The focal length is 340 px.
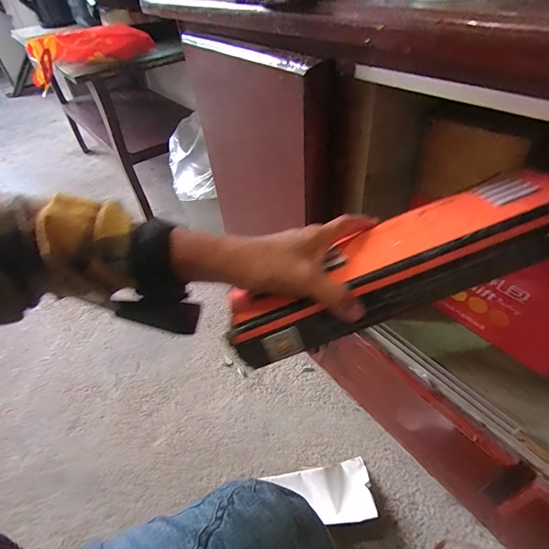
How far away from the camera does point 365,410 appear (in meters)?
0.65

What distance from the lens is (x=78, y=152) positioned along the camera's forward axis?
1.64 metres

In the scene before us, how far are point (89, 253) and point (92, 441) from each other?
0.58 m

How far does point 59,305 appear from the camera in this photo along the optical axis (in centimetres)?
92.1

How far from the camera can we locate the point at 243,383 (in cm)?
71.4

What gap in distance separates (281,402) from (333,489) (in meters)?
0.17

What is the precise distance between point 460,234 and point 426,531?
0.49 metres

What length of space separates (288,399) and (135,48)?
2.774 ft

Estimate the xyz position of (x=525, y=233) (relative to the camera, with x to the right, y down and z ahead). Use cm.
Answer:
(19.2, -3.1, 26.1)

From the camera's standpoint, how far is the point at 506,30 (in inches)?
7.42

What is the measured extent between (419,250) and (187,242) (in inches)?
7.14

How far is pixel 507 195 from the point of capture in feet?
0.93

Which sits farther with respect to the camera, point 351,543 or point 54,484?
point 54,484

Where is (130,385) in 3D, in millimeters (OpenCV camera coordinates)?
(-310, 238, 734)

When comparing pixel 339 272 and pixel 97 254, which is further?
pixel 339 272

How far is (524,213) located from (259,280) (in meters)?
0.21

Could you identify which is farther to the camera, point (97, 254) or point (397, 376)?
point (397, 376)

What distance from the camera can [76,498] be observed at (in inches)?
23.00

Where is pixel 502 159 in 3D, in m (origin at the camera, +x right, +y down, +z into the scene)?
(0.230, -0.116, 0.344)

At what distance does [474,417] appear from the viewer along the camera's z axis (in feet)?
1.35

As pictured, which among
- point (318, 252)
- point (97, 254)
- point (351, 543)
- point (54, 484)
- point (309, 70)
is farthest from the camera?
point (54, 484)

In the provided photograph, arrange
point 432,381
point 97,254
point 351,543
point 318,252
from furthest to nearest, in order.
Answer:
1. point 351,543
2. point 432,381
3. point 318,252
4. point 97,254

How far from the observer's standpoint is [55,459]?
25.16 inches
